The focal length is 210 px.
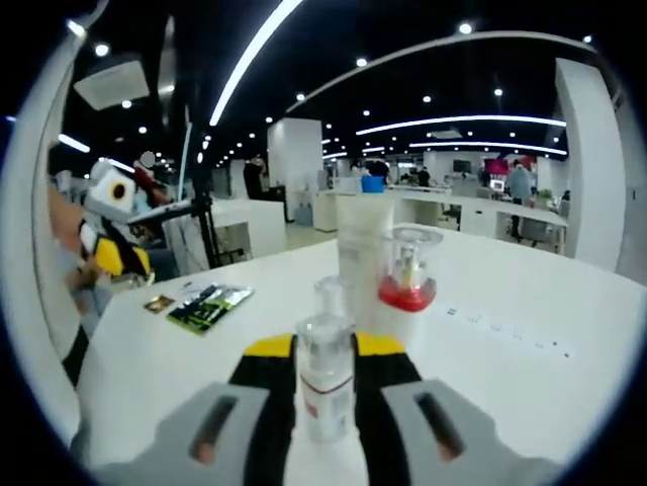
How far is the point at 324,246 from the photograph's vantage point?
0.659 metres

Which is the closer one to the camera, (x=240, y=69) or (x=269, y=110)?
(x=240, y=69)

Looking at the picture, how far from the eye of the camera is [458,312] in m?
0.289

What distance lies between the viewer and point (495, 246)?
0.554 m

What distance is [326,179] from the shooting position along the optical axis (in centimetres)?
382.9

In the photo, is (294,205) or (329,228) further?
(294,205)

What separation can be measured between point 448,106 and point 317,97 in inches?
104.75

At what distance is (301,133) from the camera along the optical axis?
427.4 centimetres

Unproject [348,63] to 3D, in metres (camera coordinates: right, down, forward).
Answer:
(0.338, -2.593, 2.273)

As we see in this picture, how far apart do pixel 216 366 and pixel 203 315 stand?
12.9cm

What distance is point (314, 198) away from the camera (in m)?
3.765

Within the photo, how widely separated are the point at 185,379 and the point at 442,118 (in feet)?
17.297

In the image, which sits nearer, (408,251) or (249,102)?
(408,251)

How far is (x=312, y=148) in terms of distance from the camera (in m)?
4.464

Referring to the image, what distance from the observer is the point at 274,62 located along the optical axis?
7.119 ft

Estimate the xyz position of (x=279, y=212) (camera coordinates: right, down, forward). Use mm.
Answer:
(-454, -286, 2067)

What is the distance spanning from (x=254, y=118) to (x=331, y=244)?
470.1 centimetres
